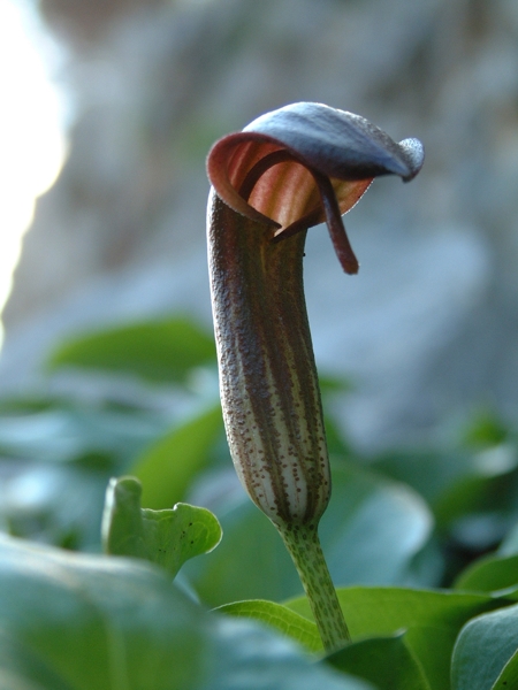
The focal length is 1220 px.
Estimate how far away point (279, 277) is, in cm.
12.3
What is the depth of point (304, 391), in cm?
12.2
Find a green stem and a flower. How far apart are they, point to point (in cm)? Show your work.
Green stem: pixel (317, 584), depth: about 12.0 cm
Flower: pixel (272, 311), depth: about 12.2 cm
Offset across the image: about 2.7 cm
Depth offset = 12.2 - 12.0 = 0.2 cm
Total distance = sqrt(offset across the image^2 + depth offset^2) = sqrt(2.7^2 + 0.2^2) = 2.7 cm
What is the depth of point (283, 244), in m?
0.125
